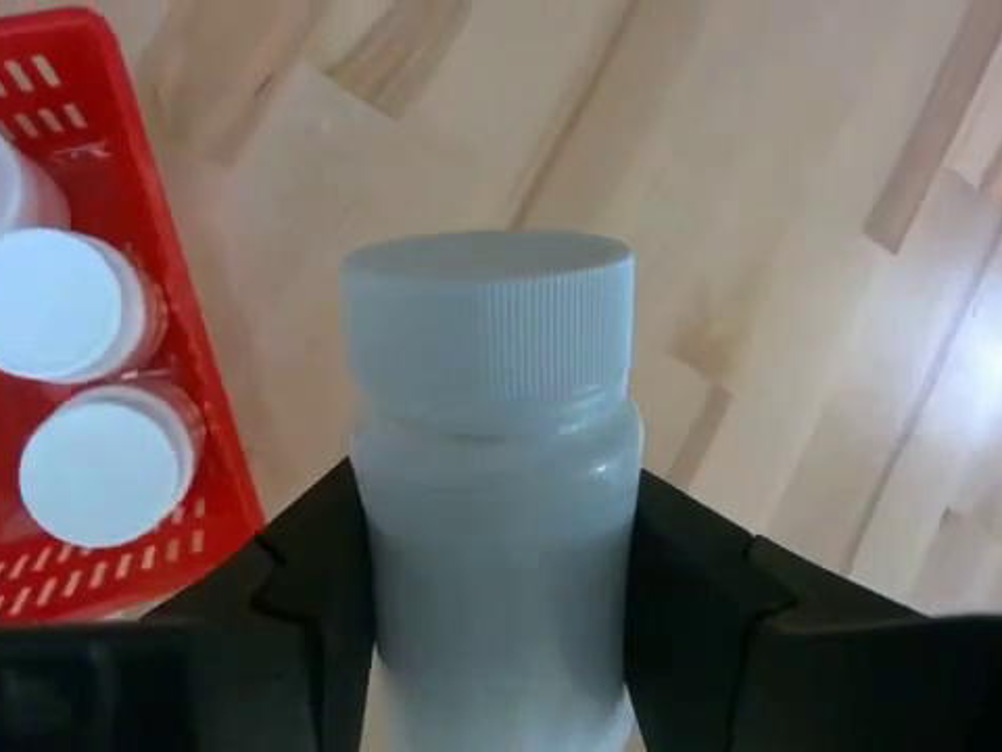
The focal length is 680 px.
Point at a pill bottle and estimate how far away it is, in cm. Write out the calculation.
Pixel: (111, 452)
Edge pixels: (58, 407), (166, 515)
Apparent size = √((166 − 58)² + (515 − 407)²) = 153 px
Actual size ≈ 3.6 cm
Depth = focal length × actual size ÷ apparent size = 680 × 3.6 ÷ 153 = 16.0 cm
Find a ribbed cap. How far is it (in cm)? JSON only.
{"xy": [487, 312], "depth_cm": 6.9}
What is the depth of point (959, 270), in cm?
31.8
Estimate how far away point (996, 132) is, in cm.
32.1
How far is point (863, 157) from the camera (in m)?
0.302
